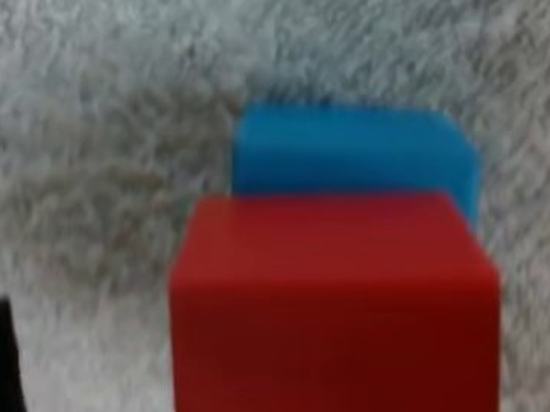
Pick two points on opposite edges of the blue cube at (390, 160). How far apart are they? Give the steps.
True size ≈ 4.3 cm
Edges: (234, 138), (479, 173)
Apparent size = √((479 - 234)² + (173 - 138)²) = 247 px
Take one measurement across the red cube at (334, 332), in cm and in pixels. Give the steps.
True size ≈ 4.3 cm
Edges: (172, 332), (500, 332)
Apparent size = 500 - 172 = 328 px
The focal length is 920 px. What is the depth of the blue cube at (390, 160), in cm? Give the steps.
Depth = focal length × true size / apparent size = 920 × 4.3 / 247 = 16.0 cm
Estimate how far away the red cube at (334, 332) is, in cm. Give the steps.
Depth = focal length × true size / apparent size = 920 × 4.3 / 328 = 12.1 cm
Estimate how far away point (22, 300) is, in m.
0.19
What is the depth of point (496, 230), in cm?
18.9
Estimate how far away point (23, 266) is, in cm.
19.0
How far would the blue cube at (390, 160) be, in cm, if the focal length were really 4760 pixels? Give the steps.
Depth = focal length × true size / apparent size = 4760 × 4.3 / 247 = 82.9 cm
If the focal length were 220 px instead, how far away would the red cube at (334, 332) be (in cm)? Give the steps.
Depth = focal length × true size / apparent size = 220 × 4.3 / 328 = 2.9 cm
